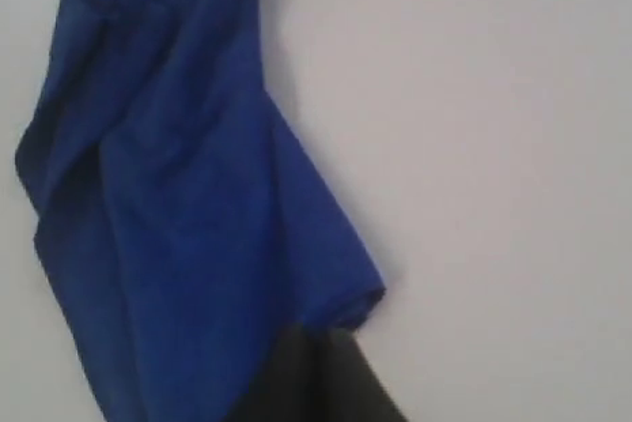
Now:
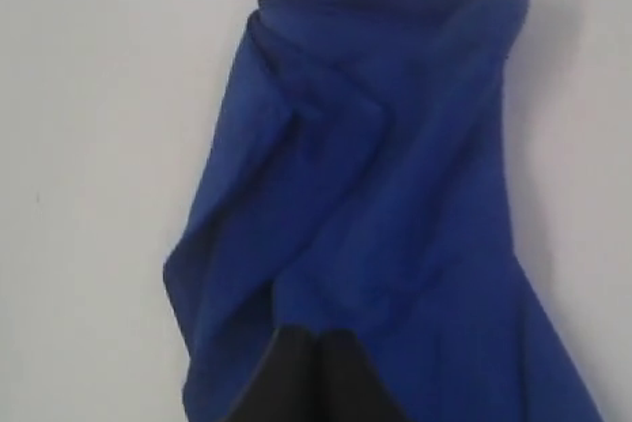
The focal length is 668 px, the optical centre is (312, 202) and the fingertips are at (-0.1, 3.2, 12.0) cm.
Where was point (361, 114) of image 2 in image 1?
[153, 15]
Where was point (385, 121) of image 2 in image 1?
[171, 17]
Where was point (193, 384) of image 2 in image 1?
[42, 233]
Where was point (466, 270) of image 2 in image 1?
[233, 106]
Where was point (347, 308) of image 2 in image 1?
[148, 150]
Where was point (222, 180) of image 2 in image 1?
[55, 79]
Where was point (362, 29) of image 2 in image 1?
out of view
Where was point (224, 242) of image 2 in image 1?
[60, 122]
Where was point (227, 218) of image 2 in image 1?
[61, 105]
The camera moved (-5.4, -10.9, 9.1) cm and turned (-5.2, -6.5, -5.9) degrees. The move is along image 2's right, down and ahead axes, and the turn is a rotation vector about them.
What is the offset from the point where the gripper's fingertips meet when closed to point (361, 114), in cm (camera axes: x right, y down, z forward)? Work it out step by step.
Match in image 1: (153, 15)
Lens distortion: small
Corrected for the turn = (153, 15) rotated by (5.2, 6.5, 5.9) degrees = (251, -60)
Shift in y = -60 - 114 = -174 px
Pixels from centre = -60 - 202 = -262 px
Depth = (focal length * move down - pixels from centre * move ahead) / shift = (668 * (-10.9) - (-262) * 9.1) / (-174) = (-7281.2 - (-2384.2)) / (-174) = -4897 / (-174) = 28.1 cm
Right of the camera = (x - centre x) * depth / focal length = (361 - 312) * 28.1 / 668 = 2.1 cm
Down from the camera = (y - centre y) * depth / focal length = (114 - 202) * 28.1 / 668 = -3.7 cm
From the fingertips = (right, down, depth) - fingertips = (2.1, -3.7, 28.1) - (-0.1, 3.2, 12.0) = (2.2, -6.9, 16.1) cm
Between the fingers? no
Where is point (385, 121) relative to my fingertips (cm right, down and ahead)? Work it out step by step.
Match in image 1: (171, 17)
Lens distortion: small
Corrected for the turn = (171, 17) rotated by (5.2, 6.5, 5.9) degrees = (269, -57)
Shift in y = -57 - 121 = -178 px
Pixels from centre = -57 - 202 = -259 px
Depth = (focal length * move down - pixels from centre * move ahead) / shift = (668 * (-10.9) - (-259) * 9.1) / (-178) = (-7281.2 - (-2356.9)) / (-178) = -4924.3 / (-178) = 27.7 cm
Right of the camera = (x - centre x) * depth / focal length = (385 - 312) * 27.7 / 668 = 3.0 cm
Down from the camera = (y - centre y) * depth / focal length = (121 - 202) * 27.7 / 668 = -3.4 cm
From the fingertips = (right, down, depth) - fingertips = (3.0, -3.4, 27.7) - (-0.1, 3.2, 12.0) = (3.1, -6.6, 15.7) cm
Between the fingers? no
